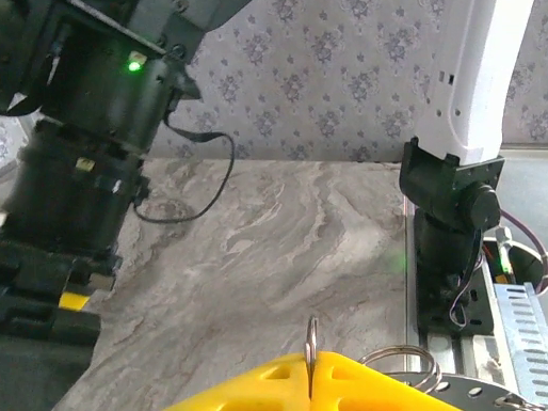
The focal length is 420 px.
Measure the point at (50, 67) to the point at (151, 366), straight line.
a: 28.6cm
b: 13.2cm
a
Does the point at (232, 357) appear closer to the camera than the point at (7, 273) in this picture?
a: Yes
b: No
b
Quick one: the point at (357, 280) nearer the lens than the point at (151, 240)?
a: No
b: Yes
b
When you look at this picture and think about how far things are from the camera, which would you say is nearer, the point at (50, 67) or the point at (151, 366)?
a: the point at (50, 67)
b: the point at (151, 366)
a
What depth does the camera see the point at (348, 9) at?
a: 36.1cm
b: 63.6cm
b
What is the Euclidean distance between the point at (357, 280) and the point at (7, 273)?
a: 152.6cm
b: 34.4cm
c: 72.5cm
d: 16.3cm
b
